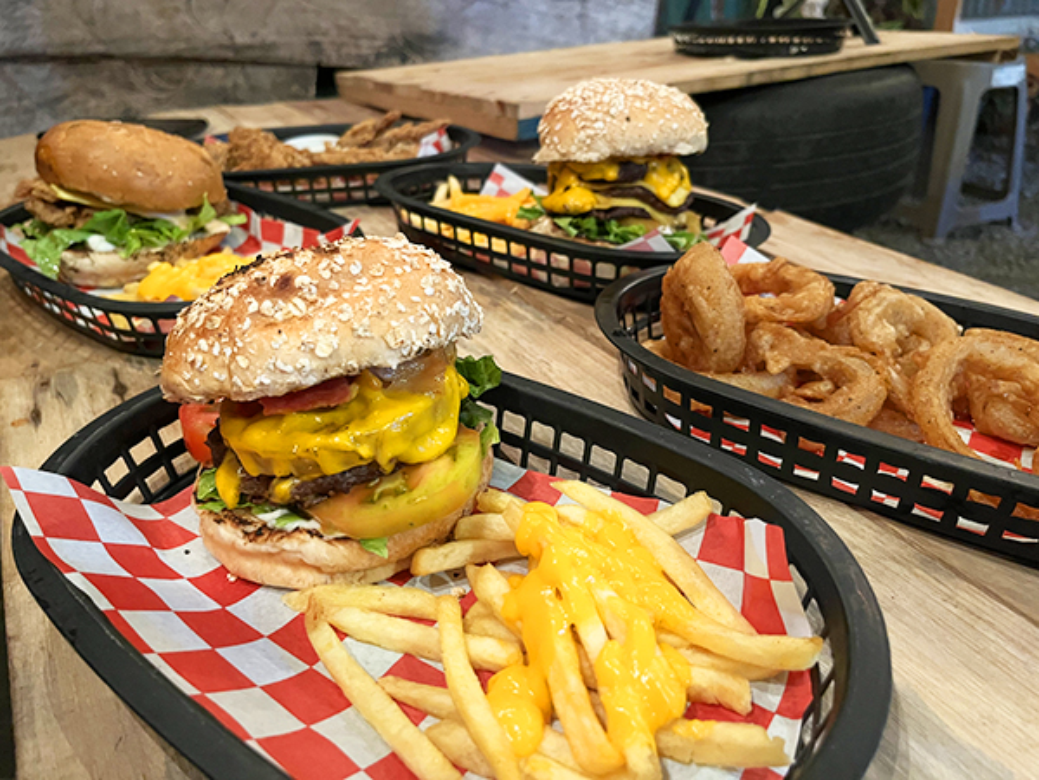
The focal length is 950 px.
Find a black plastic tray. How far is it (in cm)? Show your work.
Position in the image: (518, 243)
Edge pixels: (376, 188), (761, 243)
Size in the image = √((761 - 376)² + (243 - 188)²) = 389 px
Real size ≈ 23.4 cm
Distance = focal length · real size / size in the image = 950 · 23.4 / 389 = 57.1 cm
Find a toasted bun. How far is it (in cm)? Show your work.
Position in the image: (316, 319)
Edge pixels: (163, 361), (464, 285)
Size in the image = √((464 - 163)² + (361 - 285)²) = 310 px
Real size ≈ 10.5 cm
Distance = focal length · real size / size in the image = 950 · 10.5 / 310 = 32.2 cm
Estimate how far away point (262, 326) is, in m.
0.312
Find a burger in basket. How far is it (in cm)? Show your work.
Position in the image: (331, 409)
Edge pixels: (293, 586), (369, 240)
Size in the image = √((369 - 293)² + (586 - 240)²) = 354 px
Real size ≈ 12.3 cm
Distance = focal length · real size / size in the image = 950 · 12.3 / 354 = 33.0 cm
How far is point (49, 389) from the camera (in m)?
0.464
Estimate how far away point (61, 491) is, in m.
0.331
